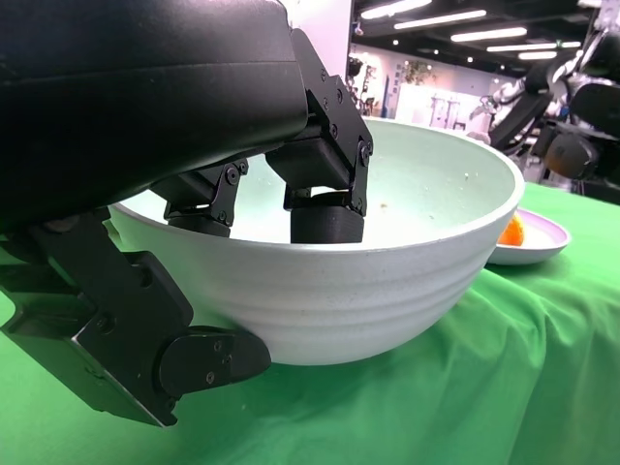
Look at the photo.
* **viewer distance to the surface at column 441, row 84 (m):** 5.130
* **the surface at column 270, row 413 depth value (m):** 0.160
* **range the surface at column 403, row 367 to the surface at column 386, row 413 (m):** 0.027
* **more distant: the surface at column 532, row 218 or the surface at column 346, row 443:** surface at column 532, row 218
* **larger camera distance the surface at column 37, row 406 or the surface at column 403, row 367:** surface at column 403, row 367
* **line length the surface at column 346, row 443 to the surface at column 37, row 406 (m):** 0.131
